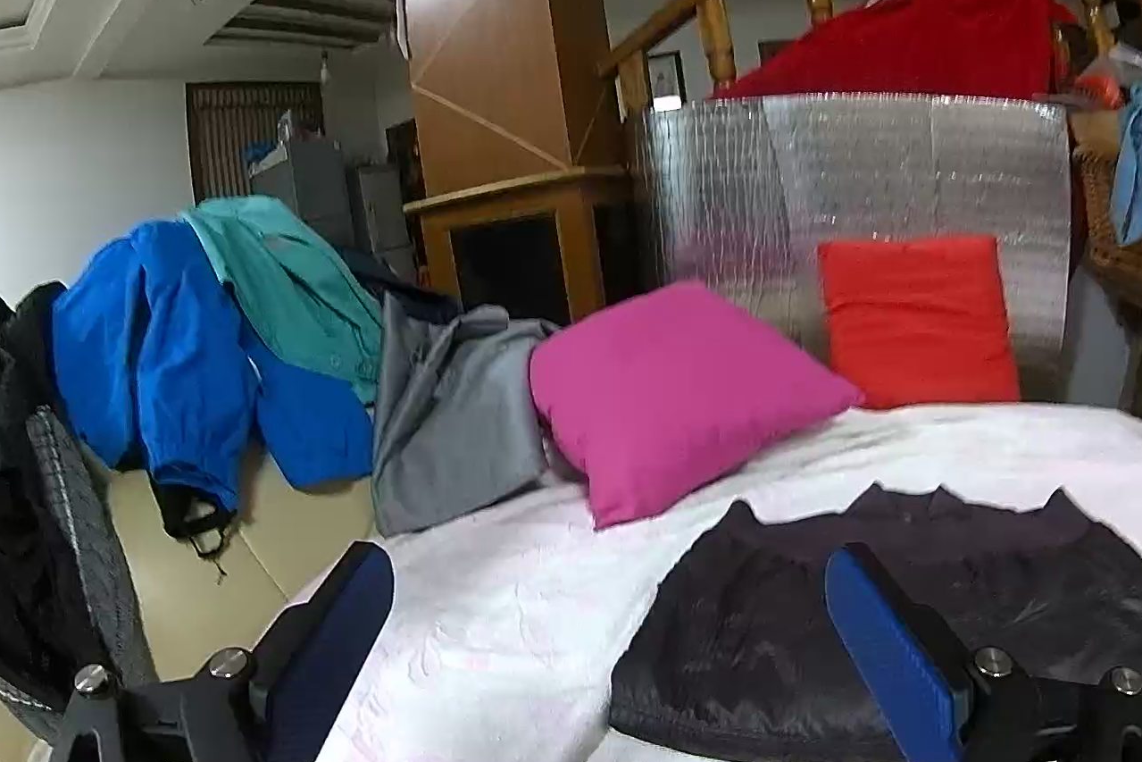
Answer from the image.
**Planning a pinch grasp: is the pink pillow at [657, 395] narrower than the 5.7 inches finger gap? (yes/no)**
no

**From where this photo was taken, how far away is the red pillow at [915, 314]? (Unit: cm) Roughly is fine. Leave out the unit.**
93

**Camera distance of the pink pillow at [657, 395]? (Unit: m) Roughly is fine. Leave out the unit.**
0.69

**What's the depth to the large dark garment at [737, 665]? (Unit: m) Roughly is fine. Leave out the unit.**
0.35

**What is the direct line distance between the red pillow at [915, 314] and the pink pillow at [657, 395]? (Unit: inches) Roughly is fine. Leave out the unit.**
23

